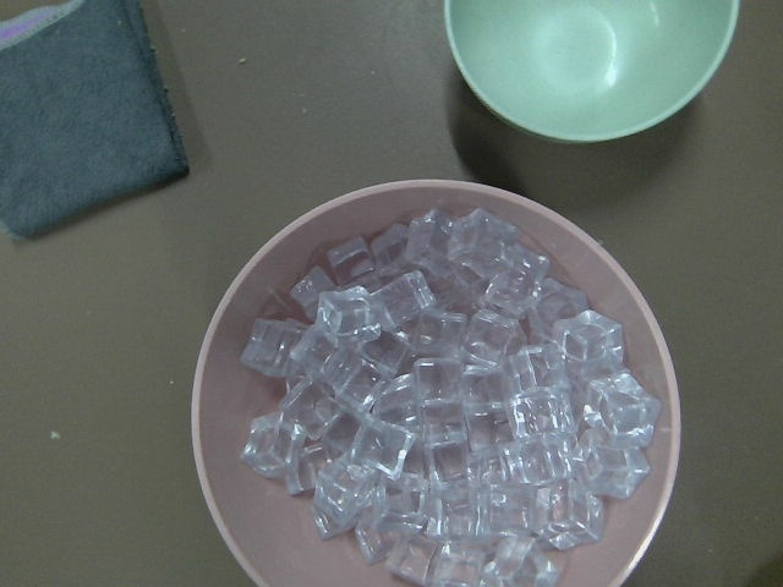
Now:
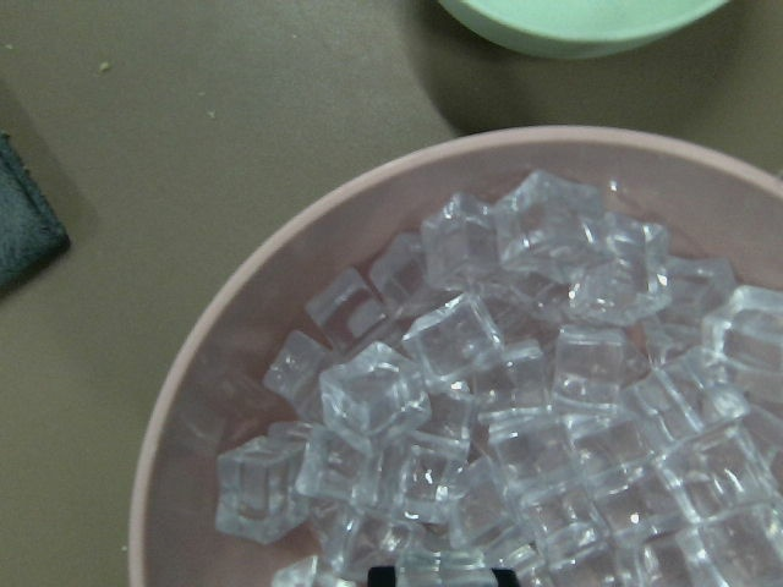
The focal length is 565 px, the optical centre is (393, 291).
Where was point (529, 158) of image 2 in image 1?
[472, 200]
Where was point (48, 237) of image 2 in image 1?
[177, 165]
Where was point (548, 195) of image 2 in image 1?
[483, 224]
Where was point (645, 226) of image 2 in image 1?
[540, 258]
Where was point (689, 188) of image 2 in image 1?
[558, 242]
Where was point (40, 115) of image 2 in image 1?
[191, 82]
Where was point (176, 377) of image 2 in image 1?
[247, 268]
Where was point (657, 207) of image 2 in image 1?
[545, 248]
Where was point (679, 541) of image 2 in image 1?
[511, 453]
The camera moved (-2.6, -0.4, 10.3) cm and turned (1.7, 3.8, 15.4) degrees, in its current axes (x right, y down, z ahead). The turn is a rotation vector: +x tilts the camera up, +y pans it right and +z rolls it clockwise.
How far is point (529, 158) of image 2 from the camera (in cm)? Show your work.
Same point in image 1: (472, 200)
Lens distortion: small
With the camera's turn undone = (472, 200) rotated by (-1.7, -3.8, -15.4) degrees = (410, 205)
Parallax in x = 410 − 529 = -119 px
Pixels from centre = 410 − 393 = 17 px
Depth = (focal length × move right − pixels from centre × move ahead) / parallax = (565 × (-2.6) − 17 × 10.3) / (-119) = (-1469 − 175.1) / (-119) = -1644.1 / (-119) = 13.8 cm
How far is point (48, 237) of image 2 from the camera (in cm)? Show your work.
Same point in image 1: (177, 165)
Lens distortion: small
With the camera's turn undone = (177, 165) rotated by (-1.7, -3.8, -15.4) degrees = (110, 247)
Parallax in x = 110 − 48 = 62 px
Pixels from centre = 110 − 393 = -283 px
Depth = (focal length × move right − pixels from centre × move ahead) / parallax = (565 × (-2.6) − (-283) × 10.3) / 62 = (-1469 − (-2914.9)) / 62 = 1445.9 / 62 = 23.3 cm
